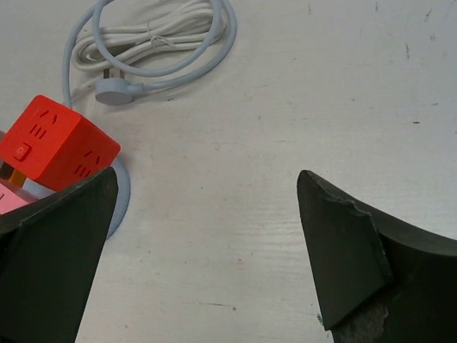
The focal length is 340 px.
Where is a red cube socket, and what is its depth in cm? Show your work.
Pixel: (52, 144)
Opposite edges: (35, 181), (81, 115)
Apparent span = √((81 - 35)² + (181 - 115)²) = 80 px
Physical span ≈ 5.7 cm
Distance = focal length · physical span / apparent span = 340 · 5.7 / 80 = 24.2 cm
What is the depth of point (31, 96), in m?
0.41
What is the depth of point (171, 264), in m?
0.28
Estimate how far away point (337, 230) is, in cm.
10.0
